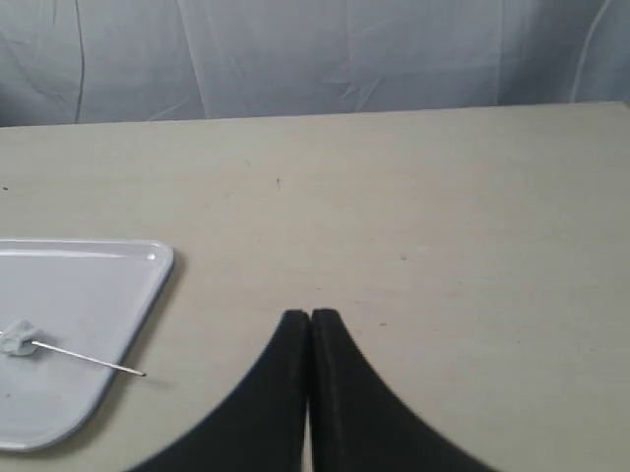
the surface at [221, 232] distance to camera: 46.2 cm
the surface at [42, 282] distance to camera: 41.3 cm
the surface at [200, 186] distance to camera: 54.0 cm
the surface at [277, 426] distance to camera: 6.9 cm
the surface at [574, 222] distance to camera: 44.0 cm
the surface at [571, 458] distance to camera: 26.6 cm
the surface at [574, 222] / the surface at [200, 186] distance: 37.6 cm
